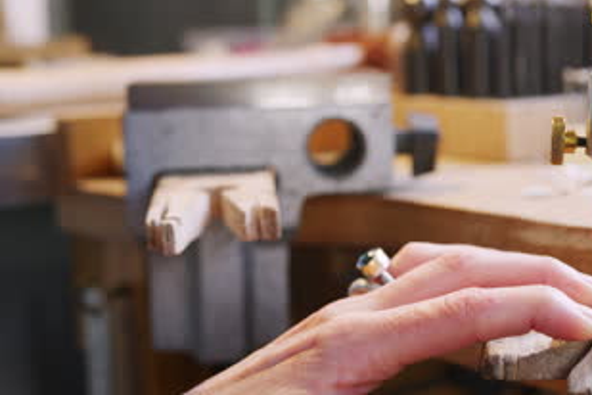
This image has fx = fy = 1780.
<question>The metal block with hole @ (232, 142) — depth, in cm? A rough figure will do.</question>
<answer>roughly 105cm</answer>
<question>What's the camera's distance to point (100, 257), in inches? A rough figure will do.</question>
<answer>roughly 51in</answer>
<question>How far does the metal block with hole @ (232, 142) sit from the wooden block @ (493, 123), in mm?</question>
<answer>roughly 247mm</answer>
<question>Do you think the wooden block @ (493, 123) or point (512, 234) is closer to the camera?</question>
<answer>point (512, 234)</answer>
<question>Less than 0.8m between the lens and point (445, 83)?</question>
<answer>no</answer>
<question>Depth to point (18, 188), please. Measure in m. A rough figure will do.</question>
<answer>roughly 1.20m</answer>
